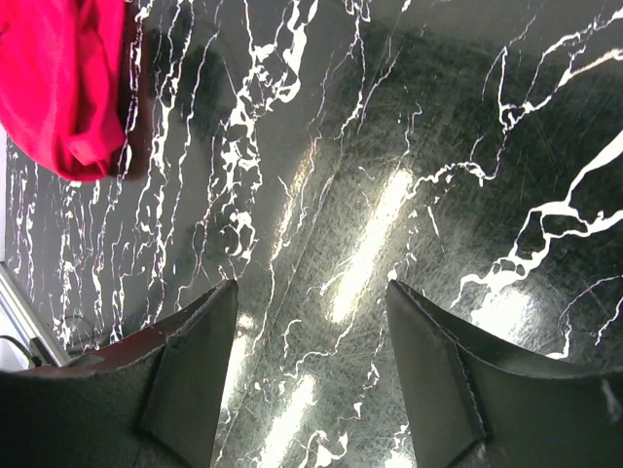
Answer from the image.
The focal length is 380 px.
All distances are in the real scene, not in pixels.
Going straight from the spot at (427,379) to the spot at (316,45) covers 22.8 cm.
In this photo, of the spot at (228,163) and the spot at (469,300), the more distant one is the spot at (228,163).
Looking at the spot at (234,66) and the spot at (316,45), the one further back is the spot at (234,66).
The range from the camera to the spot at (109,246) is 46.1 cm.
